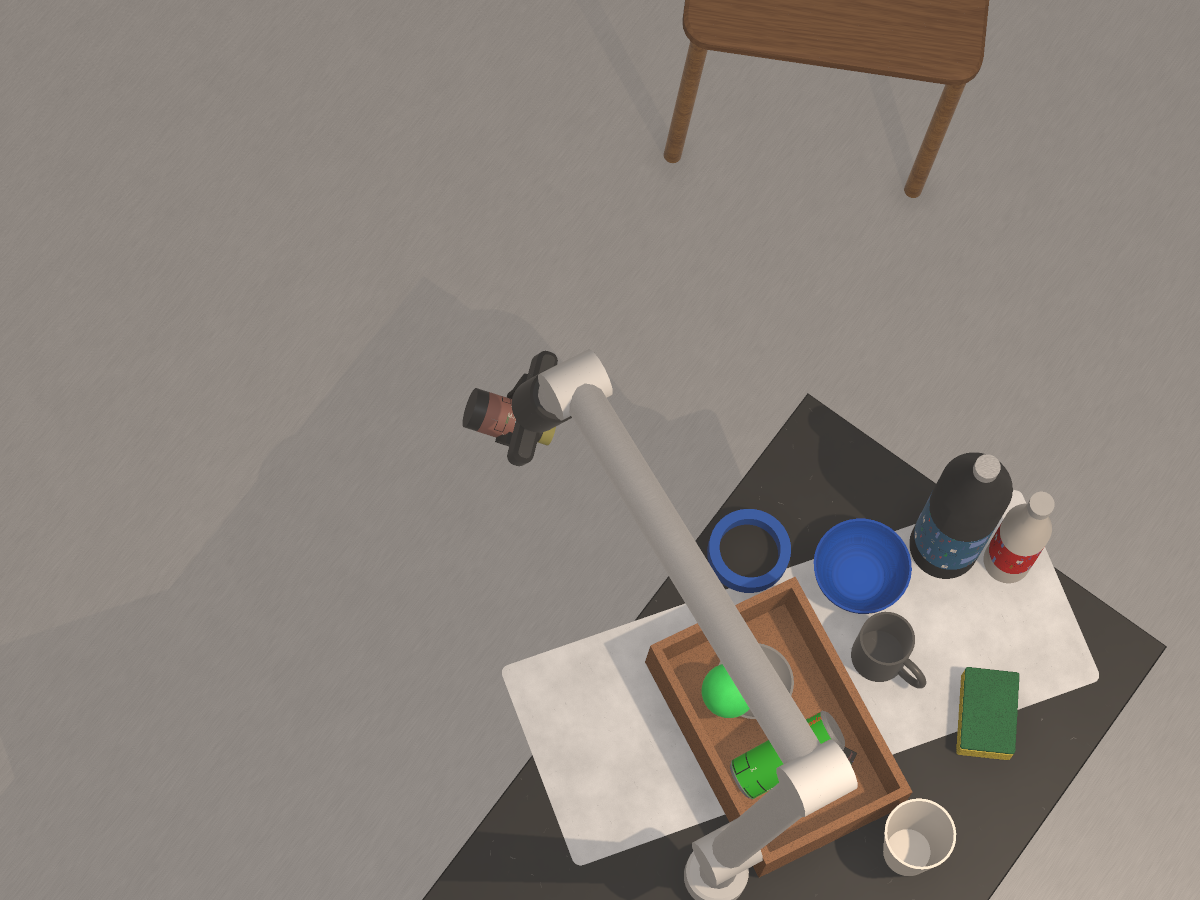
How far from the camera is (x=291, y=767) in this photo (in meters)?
5.48

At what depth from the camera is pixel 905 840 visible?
4.55 meters

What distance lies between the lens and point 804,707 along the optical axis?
15.064 feet

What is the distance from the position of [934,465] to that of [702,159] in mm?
606

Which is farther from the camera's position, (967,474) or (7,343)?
(7,343)

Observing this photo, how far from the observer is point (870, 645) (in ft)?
15.16

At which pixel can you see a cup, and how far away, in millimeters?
[918,837], 4549 millimeters

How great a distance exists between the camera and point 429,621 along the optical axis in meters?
5.57

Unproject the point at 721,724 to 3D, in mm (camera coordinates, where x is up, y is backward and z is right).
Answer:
(-335, -4576, 148)

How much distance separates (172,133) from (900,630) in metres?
1.73

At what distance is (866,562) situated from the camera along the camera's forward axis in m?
4.66

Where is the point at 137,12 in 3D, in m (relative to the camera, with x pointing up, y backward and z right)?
(0.683, -5.851, -0.722)

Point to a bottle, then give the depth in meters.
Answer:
[1020,539], 4.523 meters

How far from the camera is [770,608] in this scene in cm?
461.5

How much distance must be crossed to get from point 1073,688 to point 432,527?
1.31 metres

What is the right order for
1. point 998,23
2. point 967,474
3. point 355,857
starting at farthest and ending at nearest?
point 998,23 > point 355,857 > point 967,474

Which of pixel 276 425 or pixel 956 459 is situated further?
pixel 276 425

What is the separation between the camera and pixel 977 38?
543.9 centimetres

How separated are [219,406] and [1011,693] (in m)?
1.56
